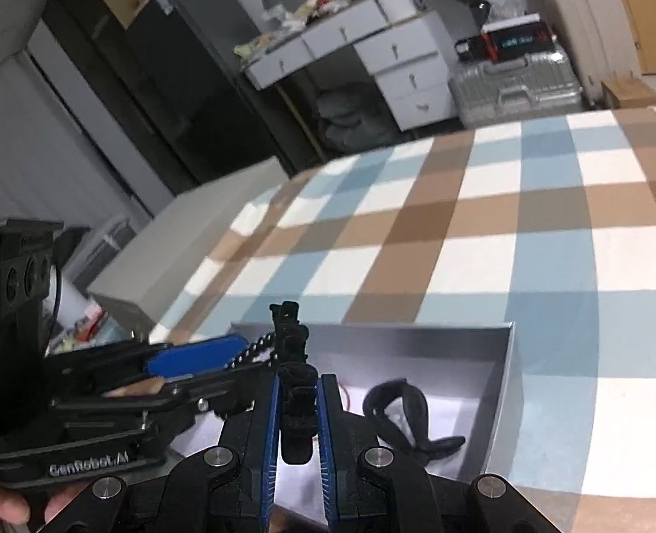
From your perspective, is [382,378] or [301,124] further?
[301,124]

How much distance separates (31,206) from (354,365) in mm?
3416

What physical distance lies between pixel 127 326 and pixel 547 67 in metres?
1.38

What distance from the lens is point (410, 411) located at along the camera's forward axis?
15.4 centimetres

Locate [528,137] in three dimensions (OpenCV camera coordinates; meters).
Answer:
(0.233, -0.151, 0.361)

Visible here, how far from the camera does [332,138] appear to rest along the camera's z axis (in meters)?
1.87

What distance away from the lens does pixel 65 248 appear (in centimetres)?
193.7

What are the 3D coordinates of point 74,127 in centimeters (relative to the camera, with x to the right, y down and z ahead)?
(-219.7, -128.7, 250.7)

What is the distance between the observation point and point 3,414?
0.303 ft

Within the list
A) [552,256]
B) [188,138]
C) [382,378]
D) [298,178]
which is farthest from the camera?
[188,138]

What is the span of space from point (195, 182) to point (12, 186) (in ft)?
5.78

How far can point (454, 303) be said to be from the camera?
242 millimetres

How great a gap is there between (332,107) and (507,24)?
3.580 ft

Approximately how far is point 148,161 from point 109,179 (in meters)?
0.61

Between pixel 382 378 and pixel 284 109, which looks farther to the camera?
pixel 284 109

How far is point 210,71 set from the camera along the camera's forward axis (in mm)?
1722

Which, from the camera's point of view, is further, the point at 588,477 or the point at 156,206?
the point at 156,206

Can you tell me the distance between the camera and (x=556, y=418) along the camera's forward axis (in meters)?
0.15

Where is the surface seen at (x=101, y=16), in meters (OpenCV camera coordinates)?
(-1.445, -1.707, 1.666)

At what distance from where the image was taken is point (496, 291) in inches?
9.08

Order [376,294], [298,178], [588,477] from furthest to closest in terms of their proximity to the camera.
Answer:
[298,178]
[376,294]
[588,477]

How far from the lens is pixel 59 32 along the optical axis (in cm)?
184.2

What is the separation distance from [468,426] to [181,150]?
8.521 ft
